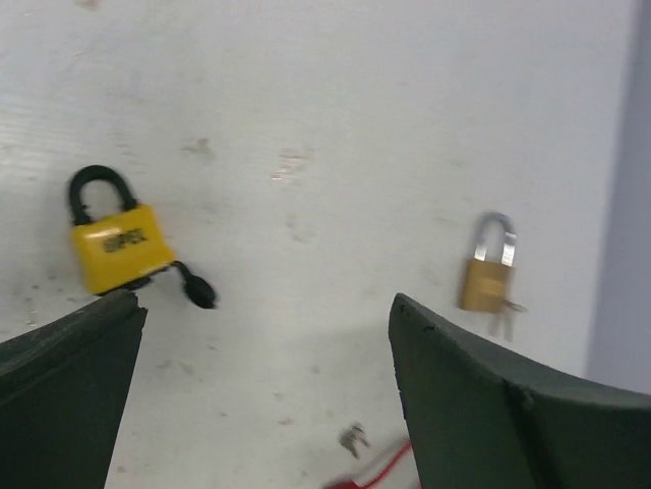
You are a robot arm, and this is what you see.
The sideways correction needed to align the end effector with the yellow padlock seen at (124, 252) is 7.4 cm left.
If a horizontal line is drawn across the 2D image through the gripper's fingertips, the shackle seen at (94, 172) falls above it.
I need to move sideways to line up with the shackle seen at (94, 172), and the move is 9.5 cm left.
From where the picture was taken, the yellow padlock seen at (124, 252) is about 22.8 cm away.
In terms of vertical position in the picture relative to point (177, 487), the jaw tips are further up.
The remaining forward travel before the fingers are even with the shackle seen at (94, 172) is 10.1 cm.
